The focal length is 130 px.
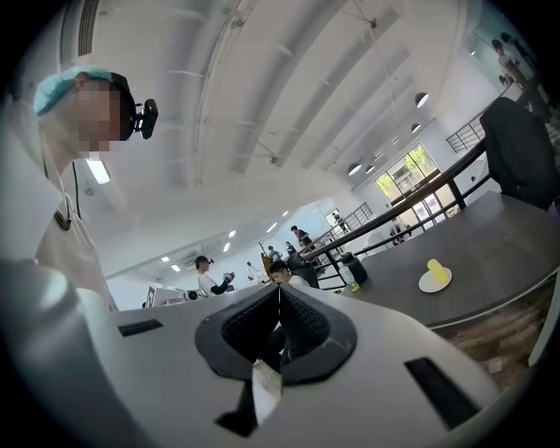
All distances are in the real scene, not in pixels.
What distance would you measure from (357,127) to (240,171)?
3.94 meters

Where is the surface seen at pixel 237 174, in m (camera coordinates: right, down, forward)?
(-1.125, -1.172, 3.224)

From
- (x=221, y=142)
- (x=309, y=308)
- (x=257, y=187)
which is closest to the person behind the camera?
(x=309, y=308)

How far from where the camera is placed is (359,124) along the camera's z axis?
330.3 centimetres

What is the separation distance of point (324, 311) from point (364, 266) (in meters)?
1.10

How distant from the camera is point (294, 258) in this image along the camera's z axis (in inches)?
49.34

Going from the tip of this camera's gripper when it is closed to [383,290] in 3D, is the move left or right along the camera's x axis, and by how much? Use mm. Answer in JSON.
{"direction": "right", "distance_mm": 539}

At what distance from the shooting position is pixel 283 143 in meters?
3.09

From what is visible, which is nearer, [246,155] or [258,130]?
[258,130]

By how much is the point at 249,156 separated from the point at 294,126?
1296mm

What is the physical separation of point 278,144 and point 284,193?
141.7 cm

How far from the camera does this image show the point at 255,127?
231.6 cm

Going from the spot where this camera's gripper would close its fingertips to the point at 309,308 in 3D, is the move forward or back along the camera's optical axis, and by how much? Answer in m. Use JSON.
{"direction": "back", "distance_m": 0.035}

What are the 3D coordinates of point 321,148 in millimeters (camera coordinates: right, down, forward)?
(1286, -2278, 3806)

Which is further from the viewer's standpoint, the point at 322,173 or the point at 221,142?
the point at 322,173

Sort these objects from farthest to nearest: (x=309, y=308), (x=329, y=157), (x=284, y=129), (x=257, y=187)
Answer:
(x=329, y=157)
(x=257, y=187)
(x=284, y=129)
(x=309, y=308)

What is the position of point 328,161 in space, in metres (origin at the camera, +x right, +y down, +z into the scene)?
(1.770, -2.182, 4.539)

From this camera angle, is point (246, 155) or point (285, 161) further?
point (285, 161)

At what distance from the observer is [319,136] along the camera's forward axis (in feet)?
10.96

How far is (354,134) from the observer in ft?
12.04

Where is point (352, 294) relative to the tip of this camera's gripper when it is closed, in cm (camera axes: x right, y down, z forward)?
(44.8, 41.0, 59.1)

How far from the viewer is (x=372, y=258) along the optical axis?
3.074 ft

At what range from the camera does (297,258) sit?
48.89 inches

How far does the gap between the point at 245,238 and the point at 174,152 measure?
3.65m

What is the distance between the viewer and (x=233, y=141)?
2.36 metres

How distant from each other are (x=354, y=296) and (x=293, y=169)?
4.18 m

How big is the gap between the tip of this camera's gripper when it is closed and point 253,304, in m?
0.03
